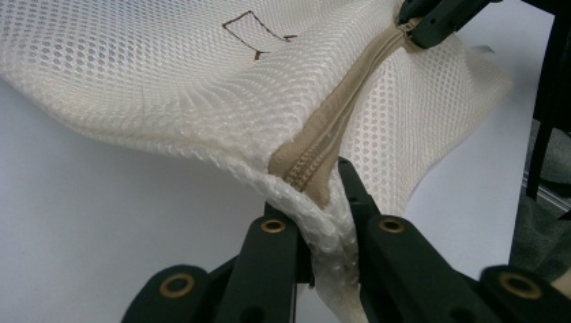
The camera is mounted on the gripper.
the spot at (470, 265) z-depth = 15.3cm
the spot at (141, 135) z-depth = 9.2cm
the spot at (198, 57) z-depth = 18.0cm
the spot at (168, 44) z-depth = 17.3cm
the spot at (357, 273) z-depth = 7.7cm
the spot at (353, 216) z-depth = 7.8cm
